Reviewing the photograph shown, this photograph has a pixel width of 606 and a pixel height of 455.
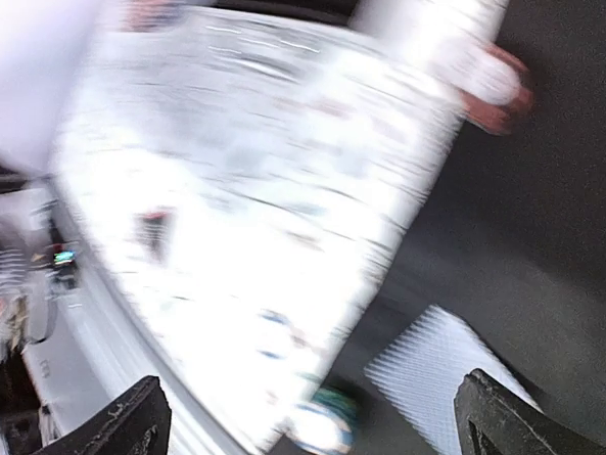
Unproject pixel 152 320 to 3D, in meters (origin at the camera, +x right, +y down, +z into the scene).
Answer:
(-0.161, 0.100, 0.343)

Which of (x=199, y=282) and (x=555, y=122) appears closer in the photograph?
(x=555, y=122)

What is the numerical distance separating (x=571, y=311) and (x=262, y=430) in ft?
0.82

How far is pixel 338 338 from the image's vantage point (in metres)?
0.23

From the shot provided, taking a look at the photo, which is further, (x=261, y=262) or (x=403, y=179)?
(x=261, y=262)

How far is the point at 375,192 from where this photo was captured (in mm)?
217

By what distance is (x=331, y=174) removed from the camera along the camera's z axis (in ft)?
0.77

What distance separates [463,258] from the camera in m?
0.18

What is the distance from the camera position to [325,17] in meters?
0.20

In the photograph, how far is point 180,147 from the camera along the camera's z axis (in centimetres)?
32.3

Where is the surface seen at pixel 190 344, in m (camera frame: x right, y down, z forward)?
(-0.107, 0.111, 0.309)

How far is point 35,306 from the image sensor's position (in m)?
0.61

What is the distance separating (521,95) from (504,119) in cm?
1.8

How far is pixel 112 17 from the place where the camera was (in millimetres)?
460

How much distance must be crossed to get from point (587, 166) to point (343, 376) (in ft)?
0.66

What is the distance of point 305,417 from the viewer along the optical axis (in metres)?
0.20

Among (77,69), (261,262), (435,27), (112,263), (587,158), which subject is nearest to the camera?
(587,158)

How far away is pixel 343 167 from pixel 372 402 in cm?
15.8

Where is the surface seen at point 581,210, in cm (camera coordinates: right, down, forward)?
(15.2, -0.9, 14.8)

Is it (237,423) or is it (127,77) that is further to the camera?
(127,77)

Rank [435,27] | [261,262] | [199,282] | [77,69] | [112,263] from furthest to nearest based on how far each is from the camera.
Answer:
[77,69] → [112,263] → [199,282] → [261,262] → [435,27]

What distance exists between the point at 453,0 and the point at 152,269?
36.1 centimetres

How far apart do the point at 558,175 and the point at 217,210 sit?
0.25 metres
